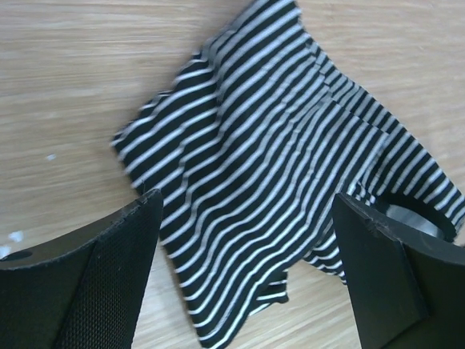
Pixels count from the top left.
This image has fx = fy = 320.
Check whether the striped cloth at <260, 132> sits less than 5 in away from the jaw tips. Yes
